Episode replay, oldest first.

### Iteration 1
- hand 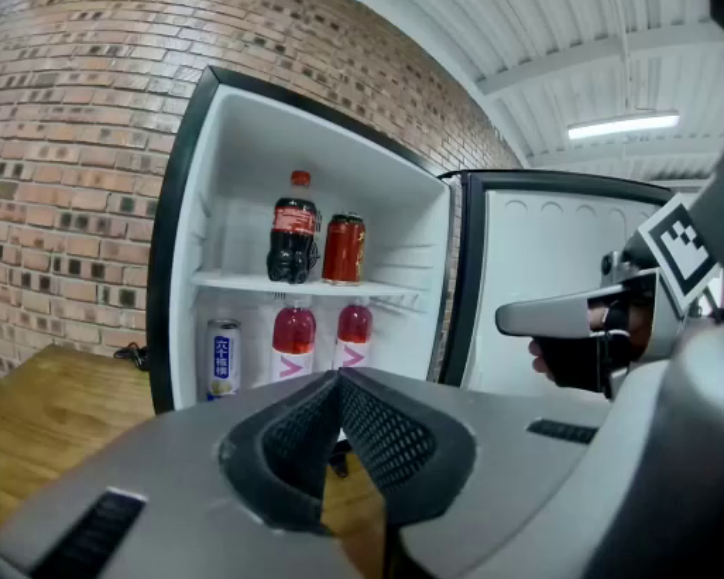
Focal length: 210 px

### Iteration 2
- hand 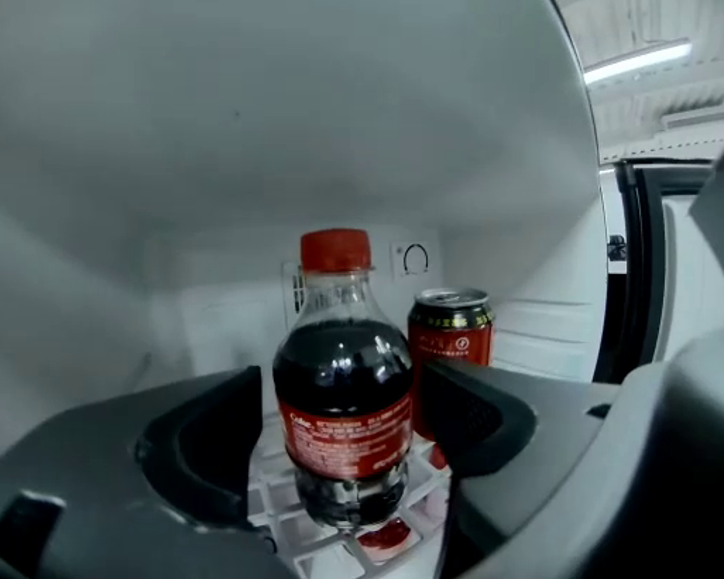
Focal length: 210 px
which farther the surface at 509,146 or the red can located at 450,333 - the red can located at 450,333
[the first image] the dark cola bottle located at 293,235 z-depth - 26.6cm
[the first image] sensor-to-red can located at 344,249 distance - 32.8cm
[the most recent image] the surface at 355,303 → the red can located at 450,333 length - 6.8cm
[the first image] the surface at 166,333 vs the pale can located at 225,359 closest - the surface at 166,333
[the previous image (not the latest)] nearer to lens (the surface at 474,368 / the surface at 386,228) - the surface at 474,368
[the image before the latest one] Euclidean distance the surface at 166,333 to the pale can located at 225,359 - 12.3cm
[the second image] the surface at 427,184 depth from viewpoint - 10.9cm
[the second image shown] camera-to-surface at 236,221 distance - 12.9cm
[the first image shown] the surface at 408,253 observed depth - 41.4cm
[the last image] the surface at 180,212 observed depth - 8.9cm
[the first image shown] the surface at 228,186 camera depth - 30.0cm
